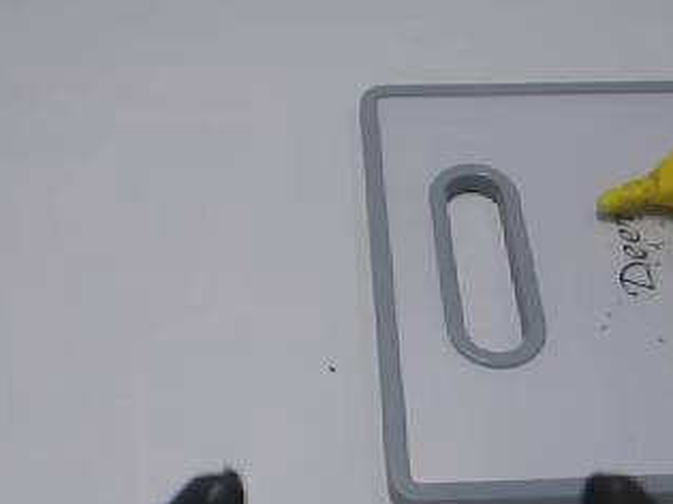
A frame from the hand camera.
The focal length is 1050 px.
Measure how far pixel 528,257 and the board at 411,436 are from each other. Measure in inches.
4.1in
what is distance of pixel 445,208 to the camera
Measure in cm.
47.4cm
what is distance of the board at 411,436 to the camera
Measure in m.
0.395m
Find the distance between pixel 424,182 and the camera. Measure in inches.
19.1in
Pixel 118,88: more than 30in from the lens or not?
No
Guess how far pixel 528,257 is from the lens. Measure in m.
0.451m
